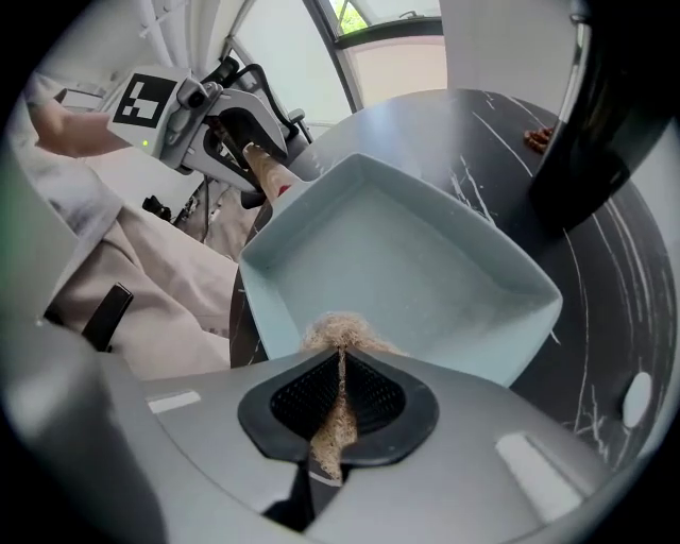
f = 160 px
> When you look at this photo, can you tell me which of the two, the spot at pixel (404, 215) or the pan at (425, 266), is positioned farther away from the camera that took it?
(A) the spot at pixel (404, 215)
(B) the pan at (425, 266)
A
> In terms of depth, which comes first from the camera: the scrubber at (338, 332) or the spot at pixel (350, 130)?
(A) the scrubber at (338, 332)
(B) the spot at pixel (350, 130)
A
> Judge whether the spot at pixel (376, 186) lies more than 0.065 metres away from the camera.
(A) Yes
(B) No
A
> how far away is the spot at pixel (402, 341) from the camera in this shot
(A) 0.105 metres
(B) 0.048 metres
(C) 0.022 metres
(D) 0.010 metres
A
